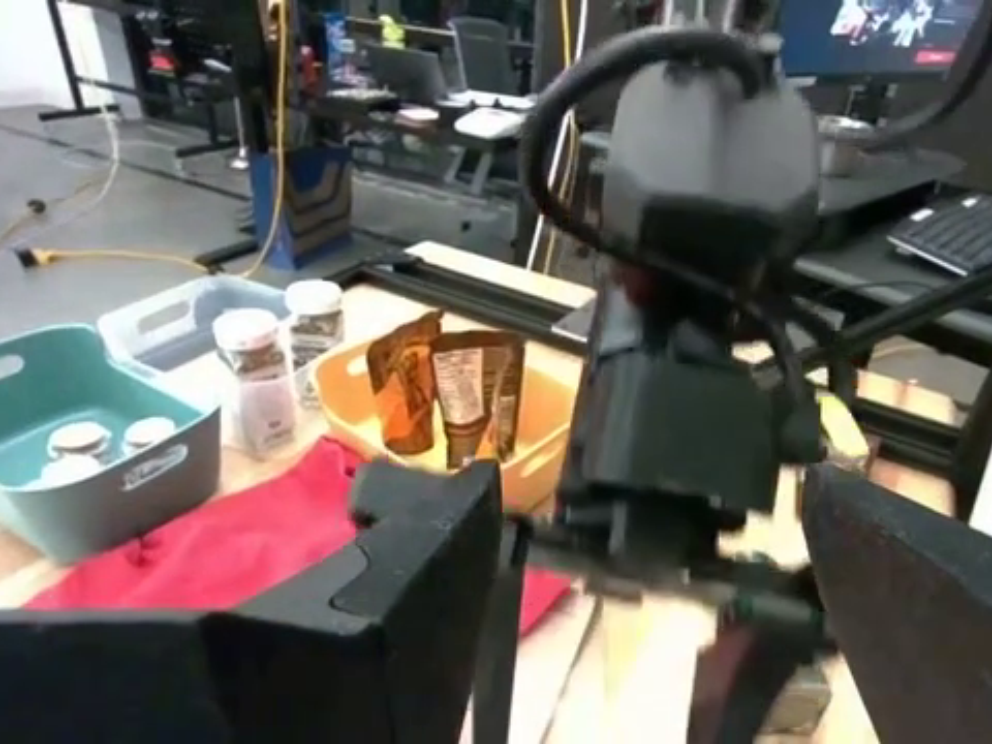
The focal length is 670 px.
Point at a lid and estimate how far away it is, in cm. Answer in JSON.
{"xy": [246, 329], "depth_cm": 51.7}
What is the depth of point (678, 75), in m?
0.191
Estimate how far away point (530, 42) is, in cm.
330.7
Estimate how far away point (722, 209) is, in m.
0.180
